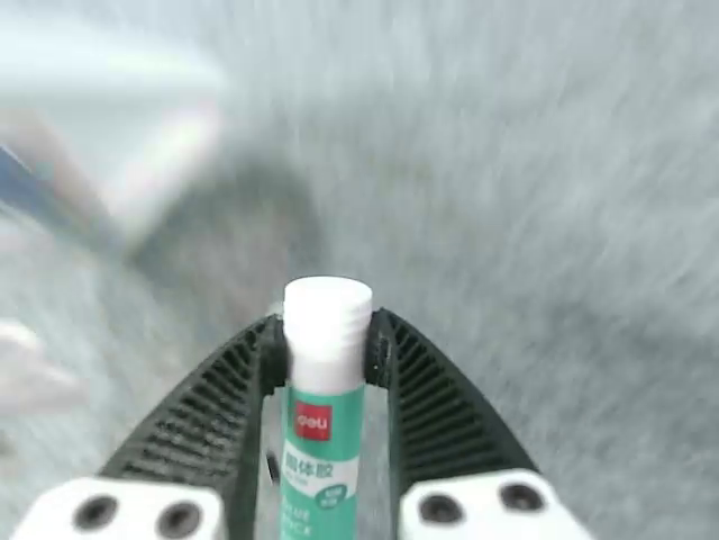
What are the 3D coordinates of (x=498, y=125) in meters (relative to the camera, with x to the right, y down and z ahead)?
(0.059, -0.057, 0.206)

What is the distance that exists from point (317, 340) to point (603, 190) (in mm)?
131

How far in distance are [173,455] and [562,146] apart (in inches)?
6.93

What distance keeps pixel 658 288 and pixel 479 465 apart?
0.13m

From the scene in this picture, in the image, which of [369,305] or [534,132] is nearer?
[369,305]

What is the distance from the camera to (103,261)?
0.25 meters

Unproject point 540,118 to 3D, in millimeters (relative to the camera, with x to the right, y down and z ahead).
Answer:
(75, -58, 202)

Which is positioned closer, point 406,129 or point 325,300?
point 325,300

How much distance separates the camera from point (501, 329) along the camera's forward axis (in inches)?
7.65

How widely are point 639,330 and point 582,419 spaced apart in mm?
37

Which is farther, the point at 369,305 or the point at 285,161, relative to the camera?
the point at 285,161

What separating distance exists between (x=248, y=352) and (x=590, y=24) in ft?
0.61

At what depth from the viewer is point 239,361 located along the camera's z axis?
0.12 meters

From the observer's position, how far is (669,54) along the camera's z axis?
192 mm

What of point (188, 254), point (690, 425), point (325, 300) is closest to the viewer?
point (325, 300)

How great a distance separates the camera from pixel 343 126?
8.91 inches

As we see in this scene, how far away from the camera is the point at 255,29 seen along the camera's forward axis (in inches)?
9.74

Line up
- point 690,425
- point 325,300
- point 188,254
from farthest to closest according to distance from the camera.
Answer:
1. point 188,254
2. point 690,425
3. point 325,300

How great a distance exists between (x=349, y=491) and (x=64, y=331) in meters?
0.19

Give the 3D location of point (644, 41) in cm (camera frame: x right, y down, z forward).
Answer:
(11.2, -8.6, 19.5)

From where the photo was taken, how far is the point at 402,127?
0.22 m

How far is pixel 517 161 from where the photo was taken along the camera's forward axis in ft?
0.66

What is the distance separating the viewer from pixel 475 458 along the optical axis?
3.40 inches
